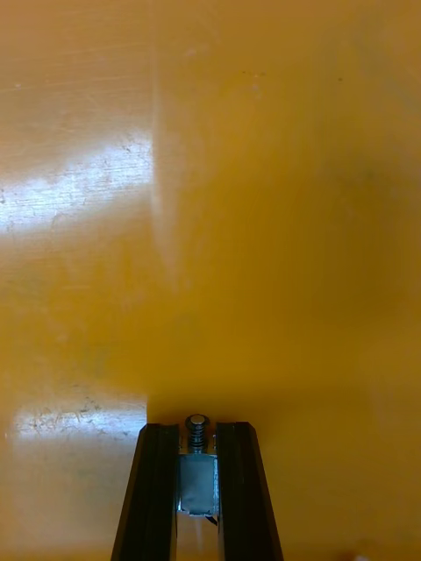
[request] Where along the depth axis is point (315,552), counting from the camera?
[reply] Around 113 mm
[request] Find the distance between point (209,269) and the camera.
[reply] Around 90 mm
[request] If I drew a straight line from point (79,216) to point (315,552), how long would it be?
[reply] Around 130 mm
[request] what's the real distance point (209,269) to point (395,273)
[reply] Around 48 mm
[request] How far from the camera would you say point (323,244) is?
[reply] Around 88 mm
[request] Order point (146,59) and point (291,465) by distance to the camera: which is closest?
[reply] Point (146,59)
